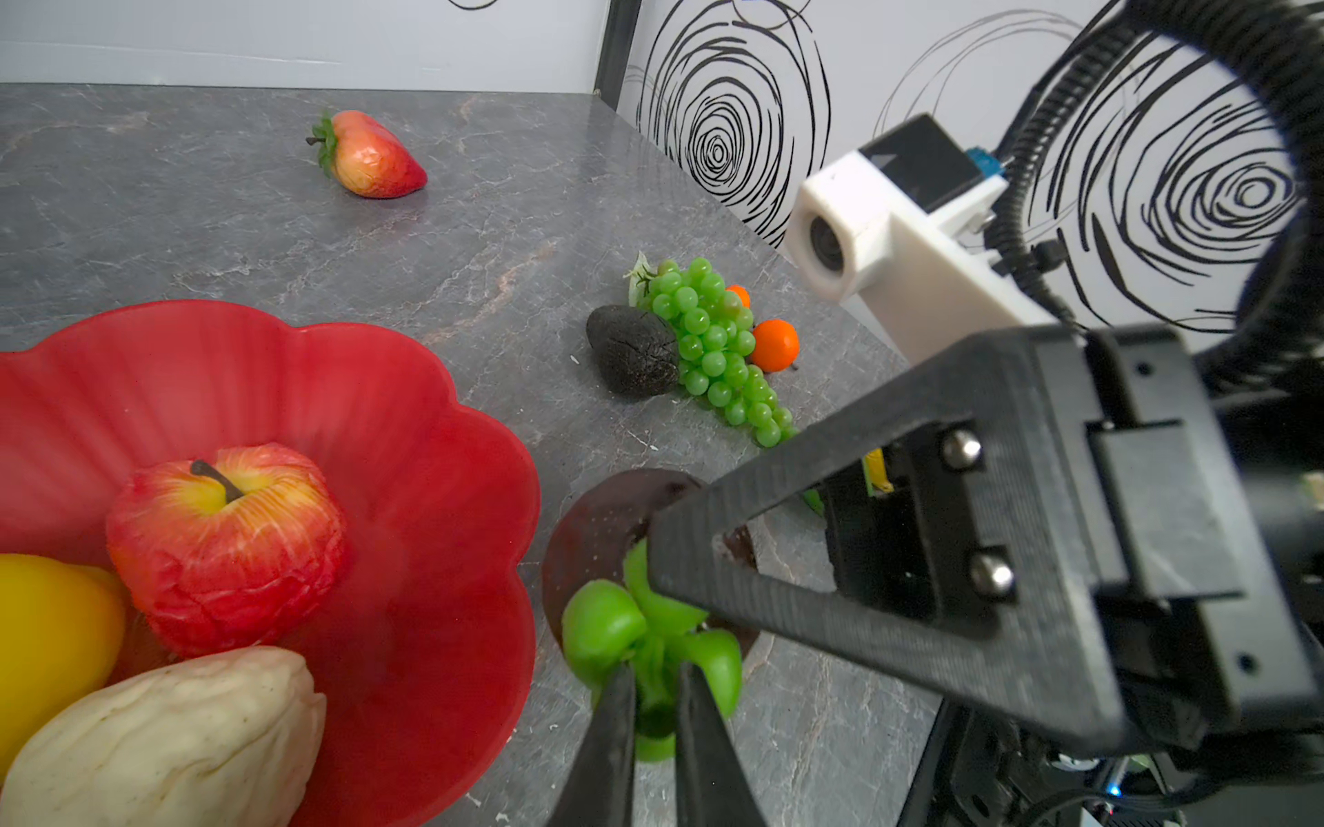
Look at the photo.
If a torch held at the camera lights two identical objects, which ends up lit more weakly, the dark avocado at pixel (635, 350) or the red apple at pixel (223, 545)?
the dark avocado
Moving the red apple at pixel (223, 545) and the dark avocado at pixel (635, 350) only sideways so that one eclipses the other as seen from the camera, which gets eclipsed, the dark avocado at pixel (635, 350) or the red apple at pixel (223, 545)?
the dark avocado
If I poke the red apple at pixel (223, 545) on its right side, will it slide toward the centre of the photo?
no
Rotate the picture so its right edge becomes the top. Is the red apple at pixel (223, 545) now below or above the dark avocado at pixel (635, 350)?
below
